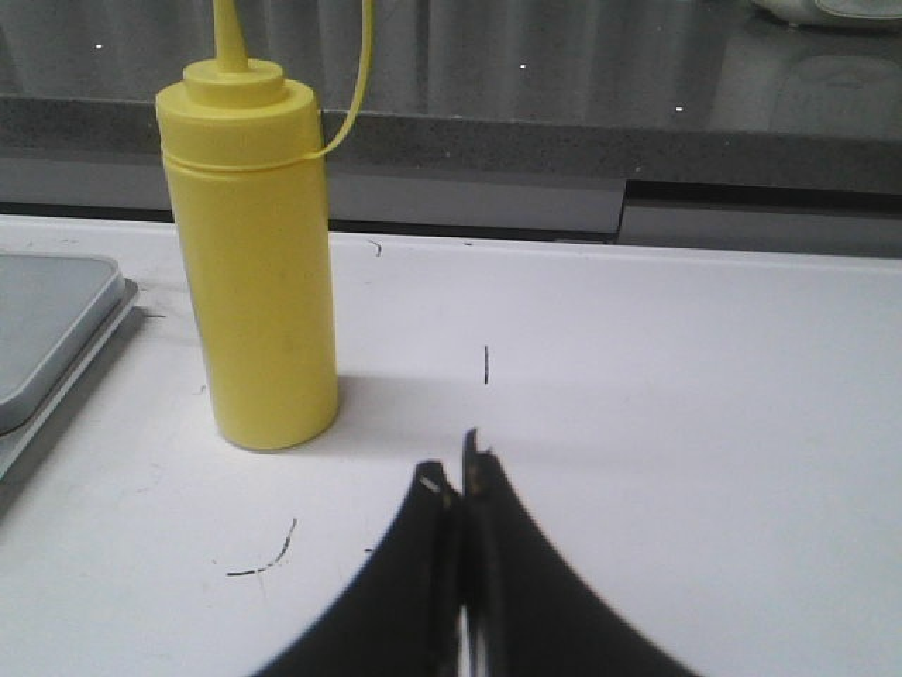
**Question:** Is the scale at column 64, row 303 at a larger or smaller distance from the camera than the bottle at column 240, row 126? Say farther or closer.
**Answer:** farther

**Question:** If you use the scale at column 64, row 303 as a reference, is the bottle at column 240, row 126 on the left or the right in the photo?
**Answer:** right

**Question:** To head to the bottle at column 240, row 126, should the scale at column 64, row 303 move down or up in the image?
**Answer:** up

